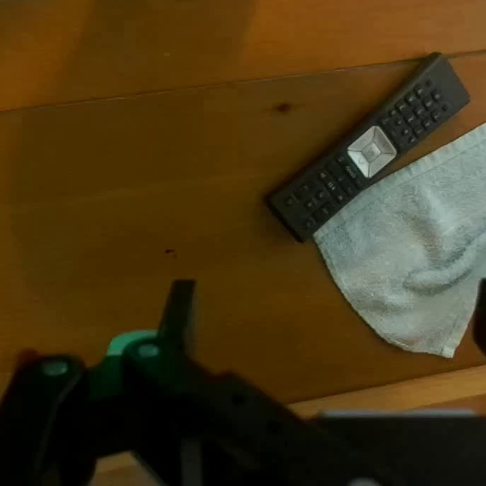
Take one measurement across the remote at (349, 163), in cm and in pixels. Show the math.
Physical size ~ 18.7 cm
Edge pixels: (282, 221), (454, 74)
Size in the image = sqrt((454 - 282)**2 + (221 - 74)**2) = 226 px
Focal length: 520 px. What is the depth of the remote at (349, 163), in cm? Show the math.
Depth = focal length * physical size / size in the image = 520 * 18.7 / 226 = 43.0 cm
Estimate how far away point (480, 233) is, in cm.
49.6
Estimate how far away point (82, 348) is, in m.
0.47
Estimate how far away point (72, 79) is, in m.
0.41
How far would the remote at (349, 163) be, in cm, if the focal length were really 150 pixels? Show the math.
Depth = focal length * physical size / size in the image = 150 * 18.7 / 226 = 12.4 cm
